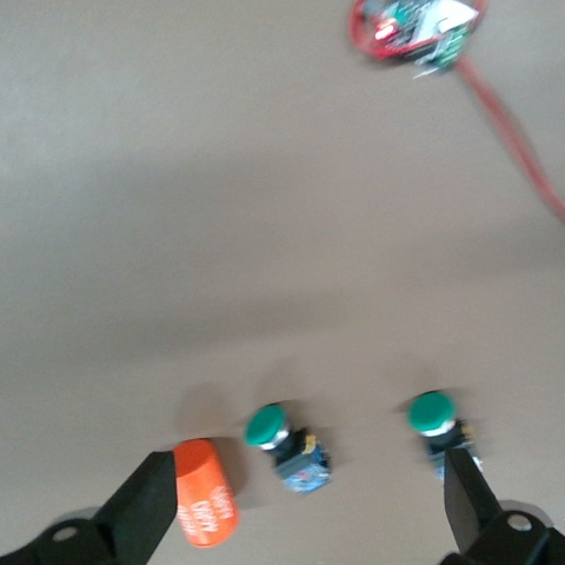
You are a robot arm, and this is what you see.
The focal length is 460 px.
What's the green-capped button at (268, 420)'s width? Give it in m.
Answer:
0.038
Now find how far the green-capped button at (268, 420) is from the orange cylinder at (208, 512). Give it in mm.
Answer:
97
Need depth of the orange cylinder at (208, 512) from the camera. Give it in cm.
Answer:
38.1
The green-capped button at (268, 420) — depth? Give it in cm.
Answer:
37.1
